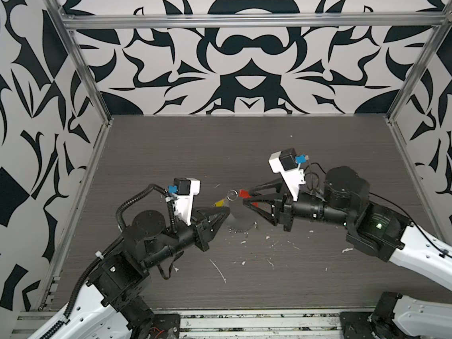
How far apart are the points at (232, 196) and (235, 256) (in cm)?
28.5
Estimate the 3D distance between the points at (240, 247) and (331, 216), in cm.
41.6
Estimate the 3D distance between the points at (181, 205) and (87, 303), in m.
0.220
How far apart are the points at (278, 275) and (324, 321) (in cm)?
15.7
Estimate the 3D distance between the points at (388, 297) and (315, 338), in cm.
21.0
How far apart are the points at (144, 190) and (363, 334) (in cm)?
65.4
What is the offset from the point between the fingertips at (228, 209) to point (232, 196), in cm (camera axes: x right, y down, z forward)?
1.1, -2.9, 0.0
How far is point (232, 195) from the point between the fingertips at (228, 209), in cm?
3.3
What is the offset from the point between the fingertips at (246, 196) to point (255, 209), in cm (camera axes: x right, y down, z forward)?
1.7, 2.4, -2.3
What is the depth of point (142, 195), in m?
0.479
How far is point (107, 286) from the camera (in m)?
0.512
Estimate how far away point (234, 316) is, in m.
0.780
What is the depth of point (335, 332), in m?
0.762
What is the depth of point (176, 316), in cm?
76.5
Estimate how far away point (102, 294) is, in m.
0.502
